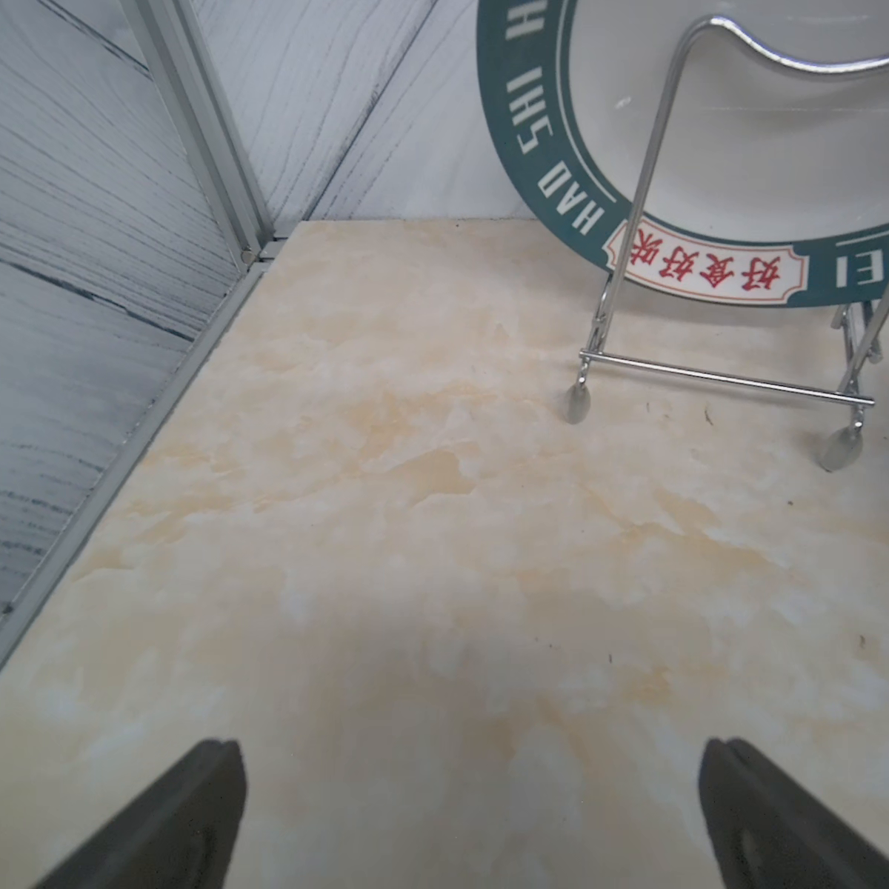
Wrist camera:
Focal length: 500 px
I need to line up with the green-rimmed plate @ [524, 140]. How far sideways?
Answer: right 2.5 cm
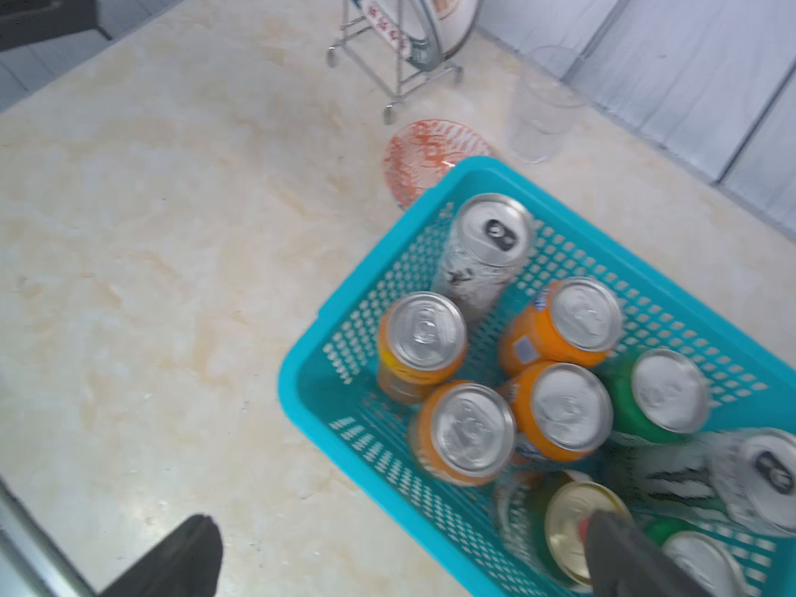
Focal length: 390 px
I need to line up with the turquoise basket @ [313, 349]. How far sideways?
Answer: left 6.5 cm
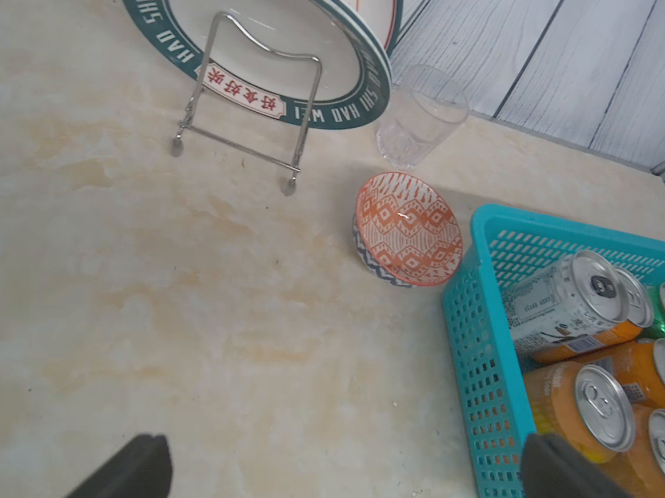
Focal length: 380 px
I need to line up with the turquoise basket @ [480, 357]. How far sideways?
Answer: right 12.3 cm
